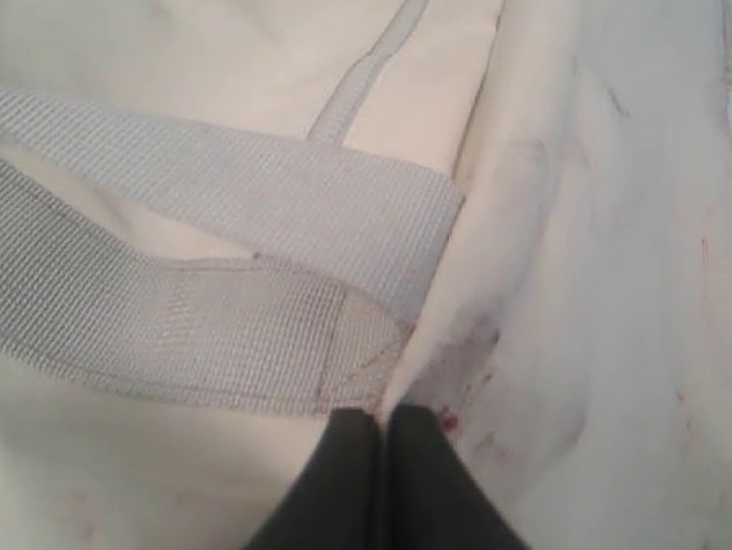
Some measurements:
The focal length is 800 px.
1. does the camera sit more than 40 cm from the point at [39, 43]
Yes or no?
no
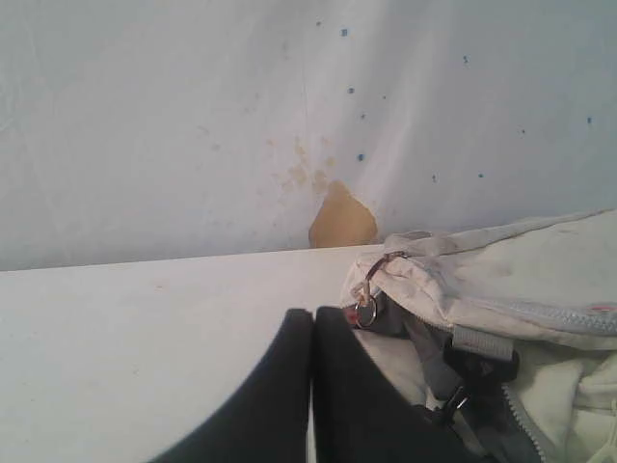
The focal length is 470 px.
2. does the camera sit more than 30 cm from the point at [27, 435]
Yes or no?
yes
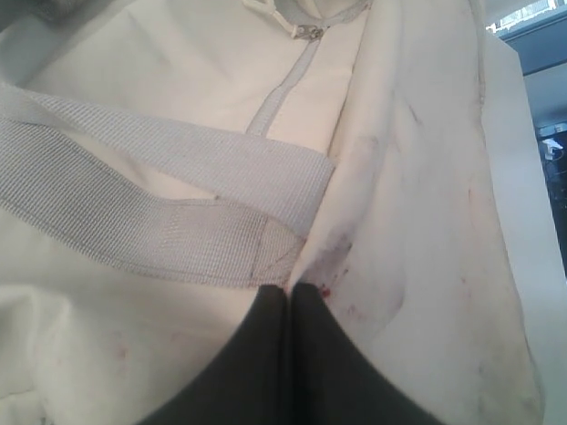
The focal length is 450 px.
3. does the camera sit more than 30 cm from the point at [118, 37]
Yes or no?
no
